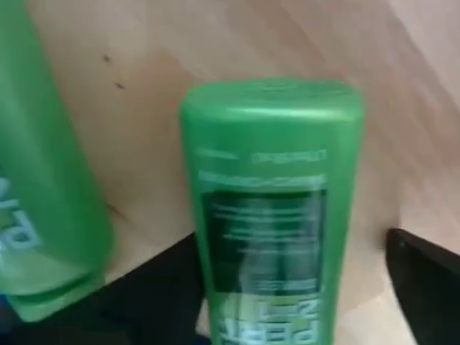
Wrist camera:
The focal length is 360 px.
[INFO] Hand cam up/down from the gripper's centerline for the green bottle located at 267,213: up
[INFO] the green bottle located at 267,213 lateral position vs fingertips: 1 centimeter to the left
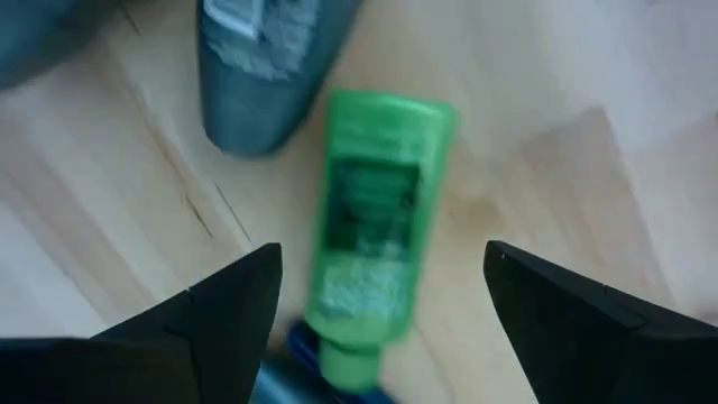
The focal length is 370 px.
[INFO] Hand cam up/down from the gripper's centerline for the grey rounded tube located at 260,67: up
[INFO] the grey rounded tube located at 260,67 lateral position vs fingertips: 4 centimeters to the left
